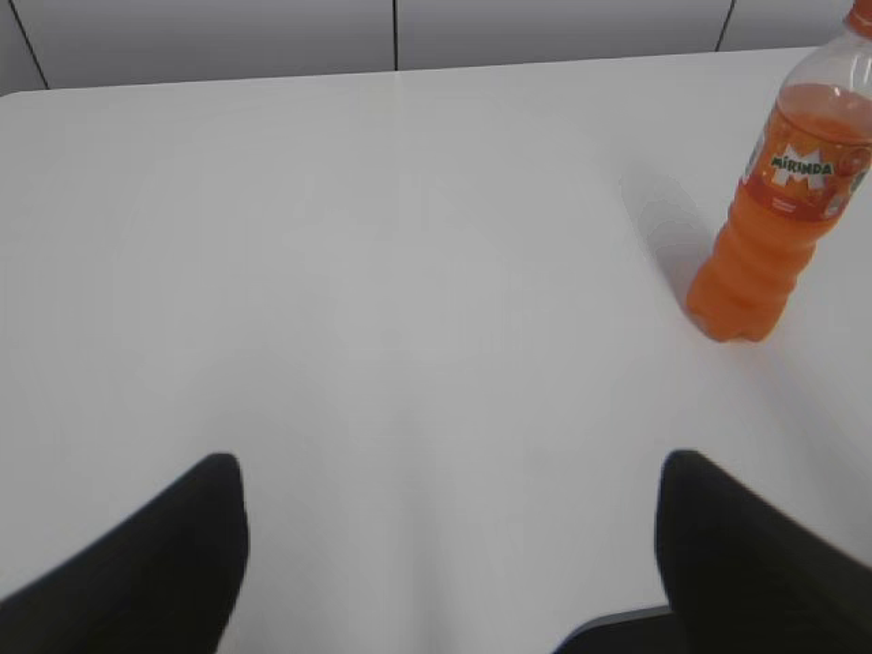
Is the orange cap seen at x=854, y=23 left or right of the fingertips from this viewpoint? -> right
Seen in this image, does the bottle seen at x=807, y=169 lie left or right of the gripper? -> right
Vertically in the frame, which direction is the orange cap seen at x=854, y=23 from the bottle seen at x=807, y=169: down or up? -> up
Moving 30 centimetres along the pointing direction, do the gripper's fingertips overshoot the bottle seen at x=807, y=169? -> yes
